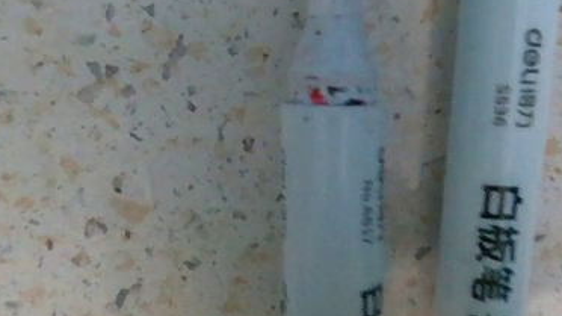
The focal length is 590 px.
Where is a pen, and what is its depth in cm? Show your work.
Position in the image: (333, 118)
Edges: (286, 235), (382, 234)
Span in the image = sqrt((382 - 286)^2 + (235 - 234)^2) = 96 px
Physical span: about 1.4 cm
Distance = focal length * physical span / span in the image = 590 * 1.4 / 96 = 8.6 cm
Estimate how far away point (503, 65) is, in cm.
8.7
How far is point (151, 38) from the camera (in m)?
0.090
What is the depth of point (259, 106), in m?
0.095
